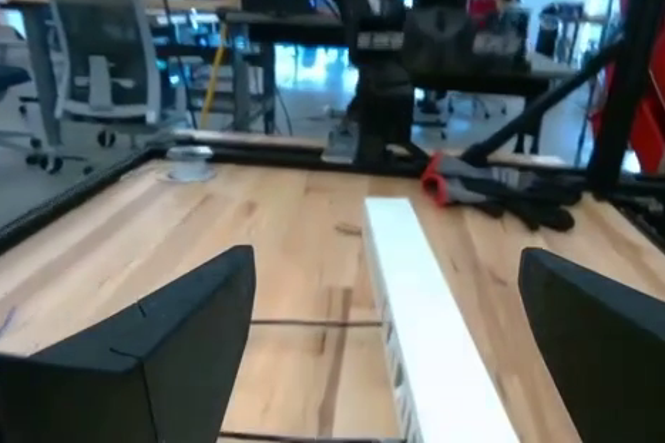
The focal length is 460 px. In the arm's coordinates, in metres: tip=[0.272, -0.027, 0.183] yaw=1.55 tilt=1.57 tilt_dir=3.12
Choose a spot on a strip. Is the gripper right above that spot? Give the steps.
Strip: at (419, 314)
Where the gripper would land: below the picture
Error right in the picture ≈ 0.041 m
Error up in the picture ≈ 0.178 m
Picture right, in the arm's axes = (cos(yaw), sin(yaw)) = (cos(1.55), sin(1.55)) = (0.021, 1.000)
Picture up, in the arm's axes = (-sin(yaw), cos(yaw)) = (-1.000, 0.021)
Move = error right × picture right + error up × picture up = 0.041 × (0.021, 1.000) + 0.178 × (-1.000, 0.021) = (-0.177, 0.045) m
New position = tip + move = (0.272, -0.027) + (-0.177, 0.045) = (0.095, 0.018) m
Length of the move = √((-0.177)² + 0.045²) = 0.183 m
Lined up (within 0.02 m)? 0.183 ≥ 0.02, so no
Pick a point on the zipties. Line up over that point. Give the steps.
Zipties: at (299, 321)
Where the gripper would land: below the picture
Error right in the picture ≈ -0.046 m
Error up in the picture ≈ 0.215 m
Picture right, in the arm's axes = (cos(yaw), sin(yaw)) = (cos(1.55), sin(1.55)) = (0.021, 1.000)
Picture up, in the arm's axes = (-sin(yaw), cos(yaw)) = (-1.000, 0.021)
Move = error right × picture right + error up × picture up = -0.046 × (0.021, 1.000) + 0.215 × (-1.000, 0.021) = (-0.216, -0.041) m
New position = tip + move = (0.272, -0.027) + (-0.216, -0.041) = (0.056, -0.068) m
Length of the move = √((-0.216)² + (-0.041)²) = 0.220 m
Lined up before the move (within 0.02 m)? 0.220 ≥ 0.02, so no
